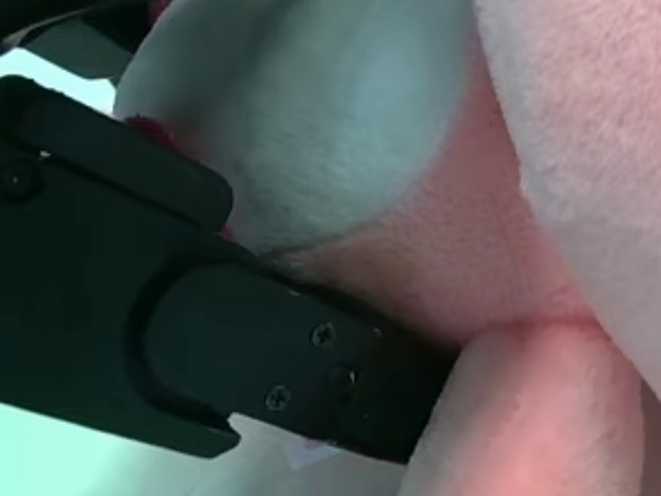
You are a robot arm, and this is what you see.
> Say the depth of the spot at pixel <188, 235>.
9 centimeters
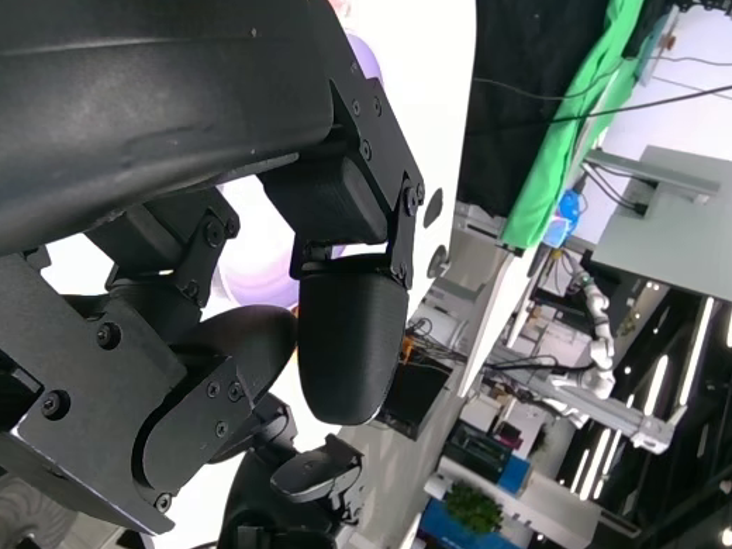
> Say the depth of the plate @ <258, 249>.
40 centimeters
